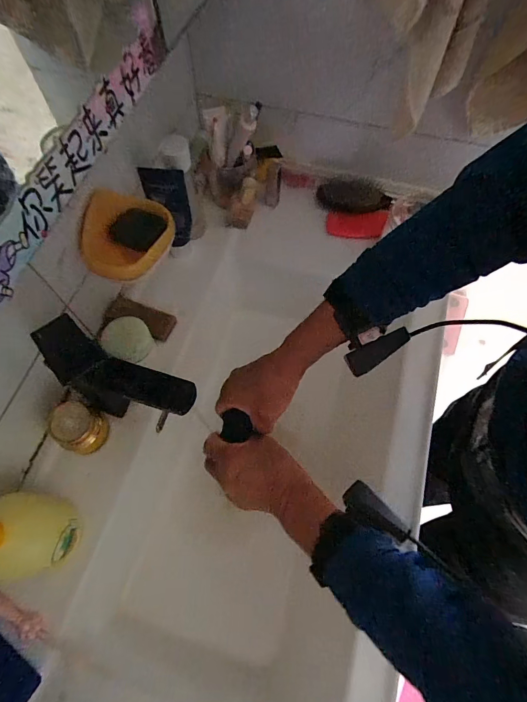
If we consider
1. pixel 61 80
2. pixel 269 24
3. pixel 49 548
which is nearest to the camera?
pixel 49 548

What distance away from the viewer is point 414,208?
1.877 feet

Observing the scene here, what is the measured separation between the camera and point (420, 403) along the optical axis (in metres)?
0.545

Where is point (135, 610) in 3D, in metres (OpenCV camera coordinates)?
(-0.170, 0.344, 0.444)

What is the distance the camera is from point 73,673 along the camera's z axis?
1.158ft

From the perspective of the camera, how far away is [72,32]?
0.637 meters

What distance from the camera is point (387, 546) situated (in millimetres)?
332

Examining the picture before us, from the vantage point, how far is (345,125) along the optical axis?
615 mm

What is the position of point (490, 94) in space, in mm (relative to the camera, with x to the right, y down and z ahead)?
(293, -330, 510)

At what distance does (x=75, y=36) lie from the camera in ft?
2.109

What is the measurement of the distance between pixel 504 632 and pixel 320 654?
0.338 metres

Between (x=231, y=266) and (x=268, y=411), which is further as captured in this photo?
(x=231, y=266)

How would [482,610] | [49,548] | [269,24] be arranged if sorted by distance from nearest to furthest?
[482,610] < [49,548] < [269,24]

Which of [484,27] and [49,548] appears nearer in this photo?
[49,548]

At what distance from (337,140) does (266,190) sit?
142 millimetres

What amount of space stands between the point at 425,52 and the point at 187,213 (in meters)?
0.352

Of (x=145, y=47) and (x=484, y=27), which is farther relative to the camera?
(x=484, y=27)

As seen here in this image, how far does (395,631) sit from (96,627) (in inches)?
13.76

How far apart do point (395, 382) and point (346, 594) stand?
33.3 centimetres

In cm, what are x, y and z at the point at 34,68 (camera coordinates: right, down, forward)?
(-43.9, -53.6, 71.2)

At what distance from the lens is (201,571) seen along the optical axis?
53.4cm

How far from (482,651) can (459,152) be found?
0.635 meters

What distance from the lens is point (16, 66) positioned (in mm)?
706
